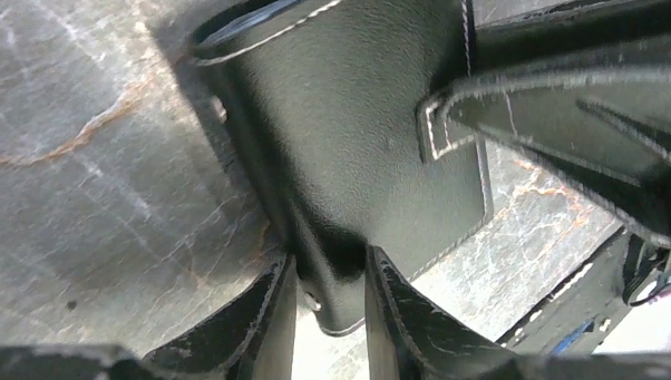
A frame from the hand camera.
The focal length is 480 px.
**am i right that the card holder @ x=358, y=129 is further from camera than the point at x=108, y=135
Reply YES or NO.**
YES

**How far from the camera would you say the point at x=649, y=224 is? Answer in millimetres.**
It's roughly 139 mm from the lens.

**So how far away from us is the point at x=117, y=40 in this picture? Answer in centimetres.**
I'd say 10.0 cm.

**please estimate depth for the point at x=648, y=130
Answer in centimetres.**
12.4 cm, roughly.

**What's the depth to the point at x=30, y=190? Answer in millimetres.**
Roughly 101 mm from the viewpoint.

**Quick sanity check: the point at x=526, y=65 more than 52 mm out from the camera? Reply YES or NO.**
YES

